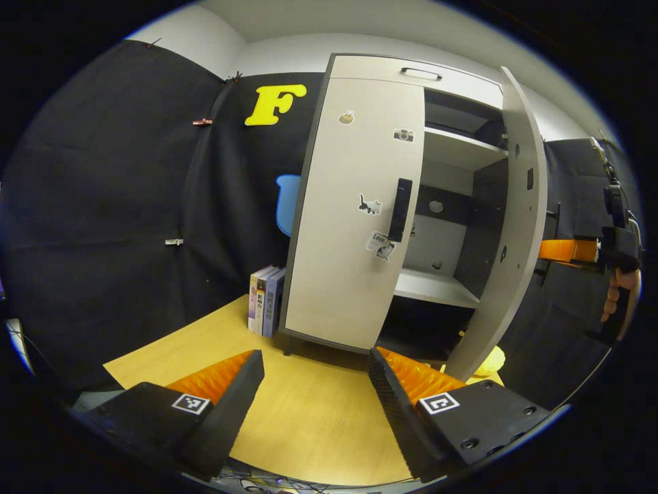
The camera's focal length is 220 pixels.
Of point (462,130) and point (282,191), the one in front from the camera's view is point (462,130).
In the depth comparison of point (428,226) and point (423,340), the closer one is point (423,340).
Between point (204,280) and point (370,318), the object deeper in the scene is point (204,280).
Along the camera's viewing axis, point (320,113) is 0.455 metres out.
